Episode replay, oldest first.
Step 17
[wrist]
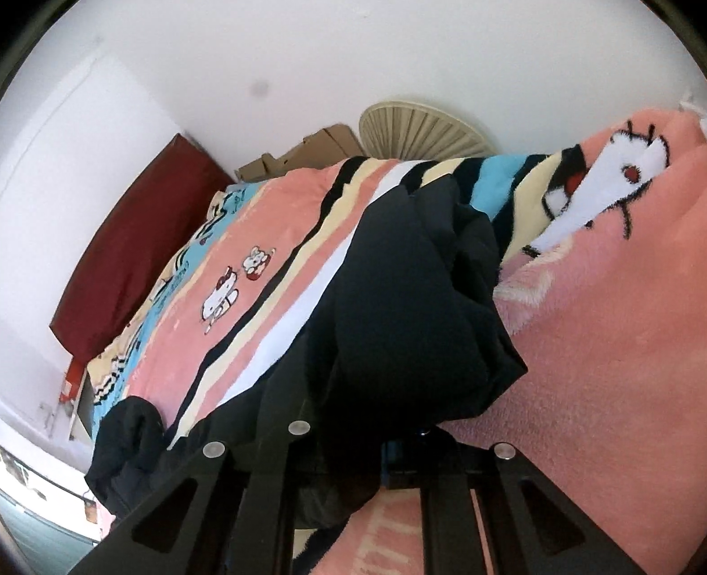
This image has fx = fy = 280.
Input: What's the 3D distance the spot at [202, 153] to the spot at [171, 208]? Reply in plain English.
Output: About 35.1 centimeters.
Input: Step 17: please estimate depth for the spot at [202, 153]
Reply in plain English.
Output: Roughly 125.8 centimeters.
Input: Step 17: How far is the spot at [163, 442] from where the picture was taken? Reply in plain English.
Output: It's 36.6 centimeters away.
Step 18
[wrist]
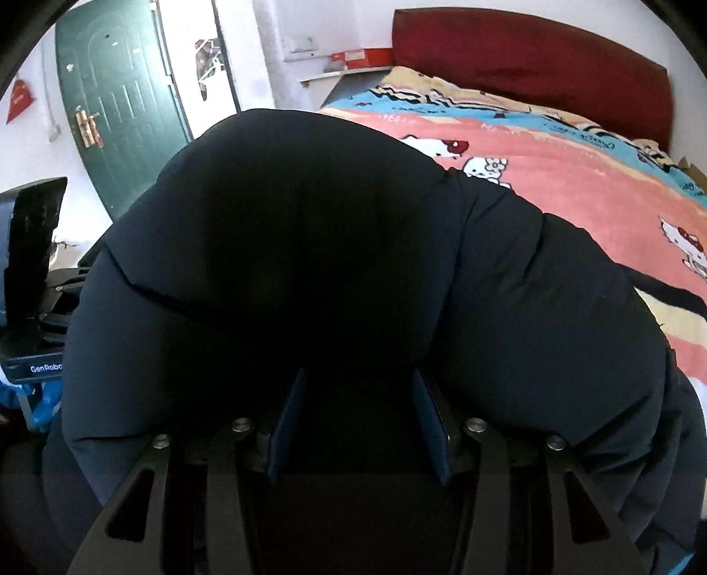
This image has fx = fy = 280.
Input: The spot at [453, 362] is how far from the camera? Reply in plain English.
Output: Its depth is about 9.8 centimeters.
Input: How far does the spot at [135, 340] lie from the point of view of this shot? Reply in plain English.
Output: Looks like 7.2 centimeters.
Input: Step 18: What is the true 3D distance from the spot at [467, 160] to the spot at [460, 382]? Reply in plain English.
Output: Around 41.1 centimeters, point to point.
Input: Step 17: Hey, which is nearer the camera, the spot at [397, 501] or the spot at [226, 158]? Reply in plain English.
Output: Going with the spot at [397, 501].
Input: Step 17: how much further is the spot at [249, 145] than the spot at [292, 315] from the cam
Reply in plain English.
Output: The spot at [249, 145] is 54.6 centimeters farther back.
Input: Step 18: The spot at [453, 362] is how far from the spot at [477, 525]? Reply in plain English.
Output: Around 6.7 centimeters, point to point.
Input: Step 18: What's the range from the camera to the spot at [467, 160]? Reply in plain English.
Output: Somewhere near 39.2 centimeters.
